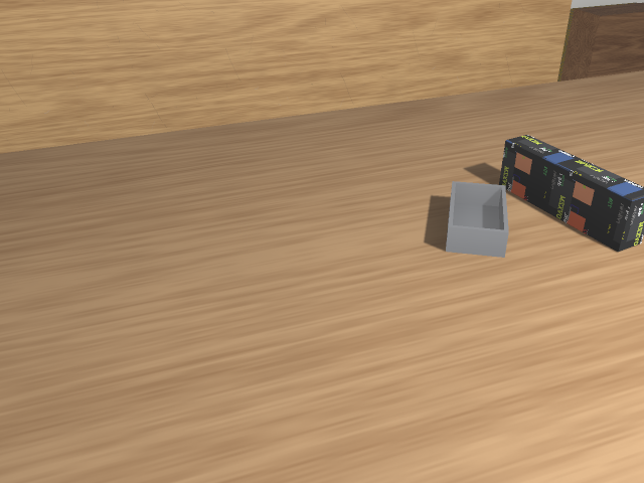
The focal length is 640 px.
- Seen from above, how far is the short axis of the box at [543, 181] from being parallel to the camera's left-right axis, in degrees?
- 28°.
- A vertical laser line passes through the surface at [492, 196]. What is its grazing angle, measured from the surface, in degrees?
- 0°.
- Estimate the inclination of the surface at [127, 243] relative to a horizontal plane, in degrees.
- 0°.
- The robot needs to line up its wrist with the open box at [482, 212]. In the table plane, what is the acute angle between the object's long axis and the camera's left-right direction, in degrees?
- 78°.
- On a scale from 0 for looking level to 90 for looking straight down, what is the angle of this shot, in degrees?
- 31°.
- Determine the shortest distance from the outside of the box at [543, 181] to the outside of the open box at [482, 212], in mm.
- 27 millimetres.
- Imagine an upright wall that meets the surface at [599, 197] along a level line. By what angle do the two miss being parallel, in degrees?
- 0°.
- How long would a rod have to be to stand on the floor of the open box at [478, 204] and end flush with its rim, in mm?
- 18 millimetres.
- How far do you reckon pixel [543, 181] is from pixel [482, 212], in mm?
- 56 millimetres.
